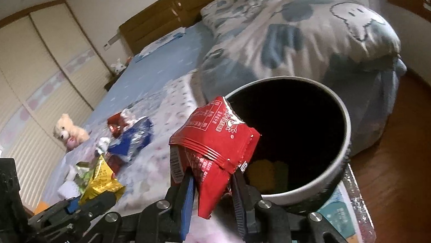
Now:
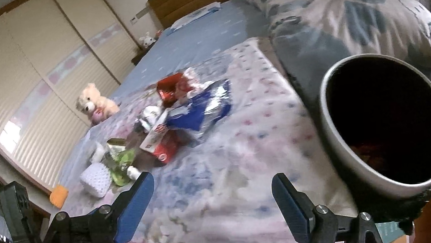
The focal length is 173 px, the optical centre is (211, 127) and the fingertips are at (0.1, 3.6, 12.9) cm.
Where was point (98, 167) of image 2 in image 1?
[70, 183]
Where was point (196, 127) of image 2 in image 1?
[125, 153]
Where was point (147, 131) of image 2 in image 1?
[100, 156]
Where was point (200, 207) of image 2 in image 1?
[124, 205]
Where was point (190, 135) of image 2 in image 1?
[122, 159]
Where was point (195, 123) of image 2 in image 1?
[124, 150]
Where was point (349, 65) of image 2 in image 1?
[244, 93]
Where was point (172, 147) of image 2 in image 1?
[115, 167]
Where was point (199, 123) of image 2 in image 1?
[127, 150]
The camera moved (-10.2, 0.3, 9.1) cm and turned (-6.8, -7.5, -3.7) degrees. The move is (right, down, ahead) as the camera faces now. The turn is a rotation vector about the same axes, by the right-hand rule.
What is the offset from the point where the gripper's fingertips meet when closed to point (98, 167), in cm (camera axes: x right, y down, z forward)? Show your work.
Match in image 1: (70, 183)
Lens distortion: too large to triangulate
Depth ≈ 27.2 cm
Right of the camera ≈ -21.6 cm
Down from the camera ≈ 7.6 cm
Offset = (right, down, depth) - fingertips = (-21.6, 7.6, 27.2) - (0.1, 3.6, 12.9) = (-21.7, 4.0, 14.3) cm
Would closing now pinch that exact spot? no
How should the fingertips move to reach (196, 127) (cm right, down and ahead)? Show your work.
Match in image 1: (125, 153)
Lens distortion: too large to triangulate
Depth ≈ 21.2 cm
Right of the camera = (x - centre x) × depth / focal length = (196 - 211) × 21.2 / 173 = -1.8 cm
Down from the camera = (y - centre y) × depth / focal length = (127 - 127) × 21.2 / 173 = 0.0 cm
Offset = (right, down, depth) - fingertips = (-1.8, 0.0, 21.2) - (0.1, 3.6, 12.9) = (-1.9, -3.6, 8.3) cm
Would closing now pinch that exact spot? no
